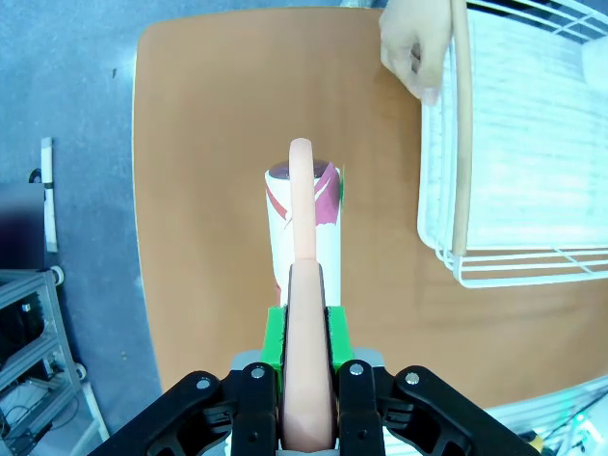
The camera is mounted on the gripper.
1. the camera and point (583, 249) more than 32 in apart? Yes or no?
No.
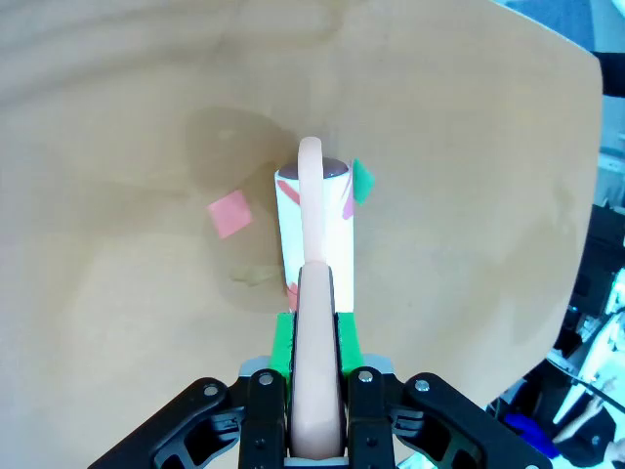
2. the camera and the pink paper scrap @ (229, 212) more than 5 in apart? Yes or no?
Yes.
